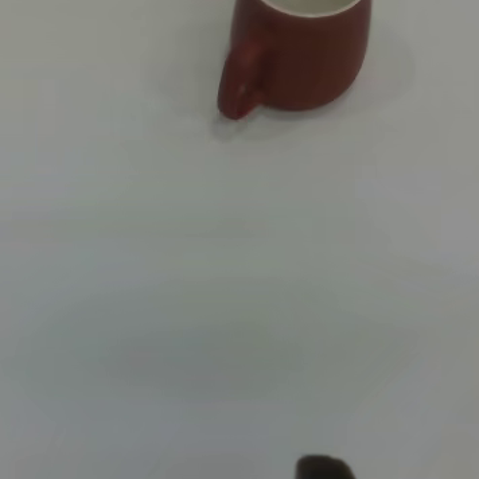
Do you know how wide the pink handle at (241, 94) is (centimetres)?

roughly 2.5 cm

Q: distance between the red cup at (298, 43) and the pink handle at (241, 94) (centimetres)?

roughly 5.3 cm

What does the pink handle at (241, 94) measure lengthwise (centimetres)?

roughly 5.5 cm

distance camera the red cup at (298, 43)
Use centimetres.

roughly 50.9 cm

